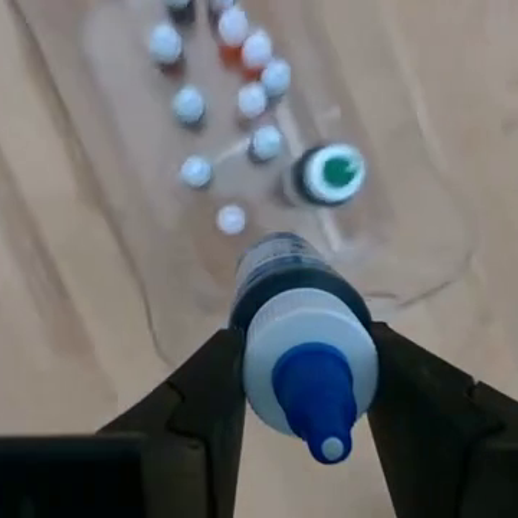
After a left-right flip of the image, is the blue cap at pixel [311, 374] to the right or left of the round cap at pixel [164, 45]?
left
If a fog effect that thickens with distance were added to this image, which of the round cap at pixel [164, 45] or the blue cap at pixel [311, 374] would look more washed out?
the round cap
In top-left-origin pixel coordinates, would checking whether the y of the blue cap at pixel [311, 374] exceeds the y of the round cap at pixel [164, 45] return true?
yes
Which way, leftward or rightward in the camera's view, must the round cap at pixel [164, 45] be slid to knock into the blue cap at pixel [311, 374]?
rightward
